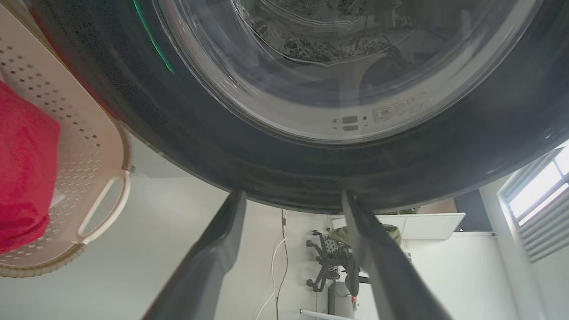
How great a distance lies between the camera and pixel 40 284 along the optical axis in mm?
343

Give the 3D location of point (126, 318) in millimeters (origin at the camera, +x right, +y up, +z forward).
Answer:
(-309, -311, 479)

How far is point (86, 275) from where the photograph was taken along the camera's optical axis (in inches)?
16.29

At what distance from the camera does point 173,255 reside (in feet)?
2.13

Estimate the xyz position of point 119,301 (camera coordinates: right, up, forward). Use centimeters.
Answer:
(-31.7, -27.2, 47.1)

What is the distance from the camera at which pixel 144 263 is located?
550 mm

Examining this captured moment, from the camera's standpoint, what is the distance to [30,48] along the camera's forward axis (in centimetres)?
23.3

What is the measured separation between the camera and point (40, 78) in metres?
0.26

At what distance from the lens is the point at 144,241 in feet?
1.83

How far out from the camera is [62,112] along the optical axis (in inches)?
11.33

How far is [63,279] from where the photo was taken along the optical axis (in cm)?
37.7
